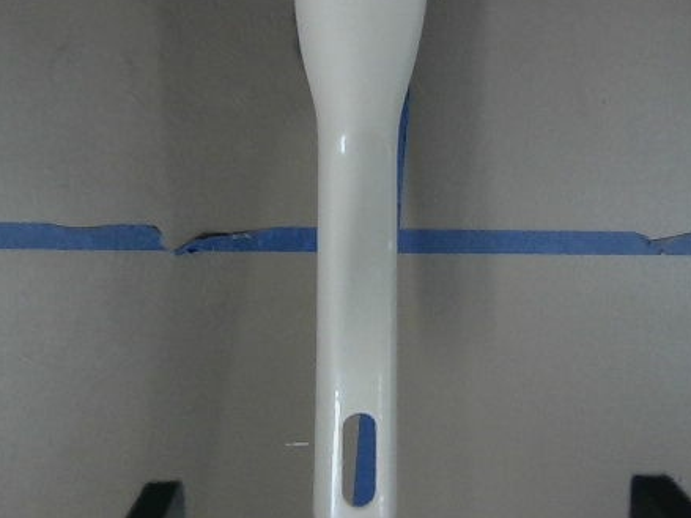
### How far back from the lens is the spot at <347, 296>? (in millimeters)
Depth: 207 millimeters.

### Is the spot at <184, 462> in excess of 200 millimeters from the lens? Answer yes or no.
Yes.

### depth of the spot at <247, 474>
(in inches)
The depth is 12.1 inches.

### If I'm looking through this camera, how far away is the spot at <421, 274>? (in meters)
It's 0.285 meters away.

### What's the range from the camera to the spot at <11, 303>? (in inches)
10.5 inches or so.

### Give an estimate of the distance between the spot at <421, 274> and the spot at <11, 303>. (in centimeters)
Approximately 15.2 centimeters.

